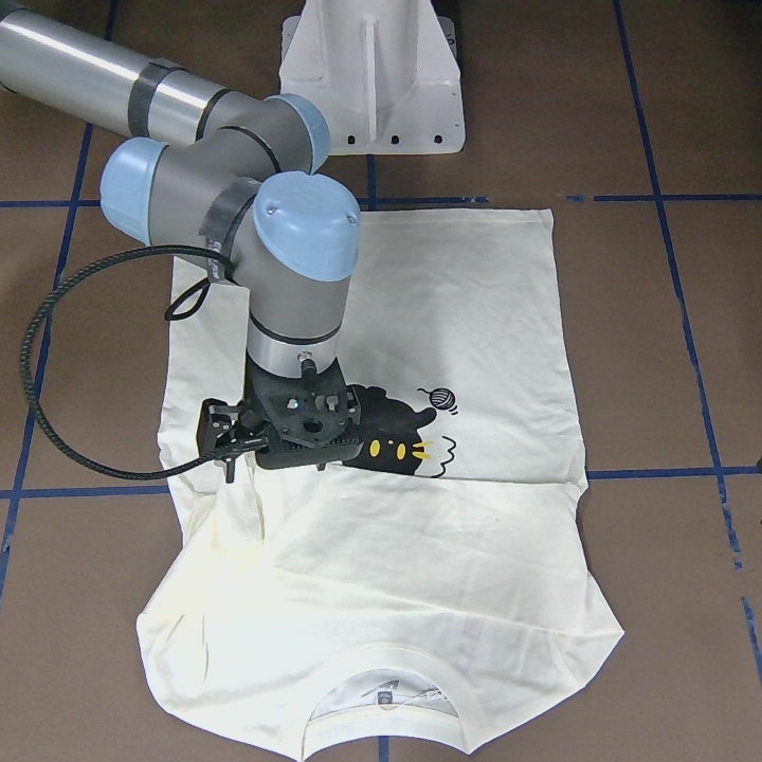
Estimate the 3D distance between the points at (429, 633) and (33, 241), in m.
0.705
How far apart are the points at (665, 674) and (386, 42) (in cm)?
82.3
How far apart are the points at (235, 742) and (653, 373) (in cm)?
62.6
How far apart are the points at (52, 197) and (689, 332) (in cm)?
85.5
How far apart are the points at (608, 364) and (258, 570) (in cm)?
48.4
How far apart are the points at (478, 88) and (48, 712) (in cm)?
96.7
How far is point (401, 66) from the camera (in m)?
1.001
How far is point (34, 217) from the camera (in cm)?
96.4
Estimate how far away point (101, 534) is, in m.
0.793
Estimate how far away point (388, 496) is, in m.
0.819
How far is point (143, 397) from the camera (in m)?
0.862
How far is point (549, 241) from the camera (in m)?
0.978
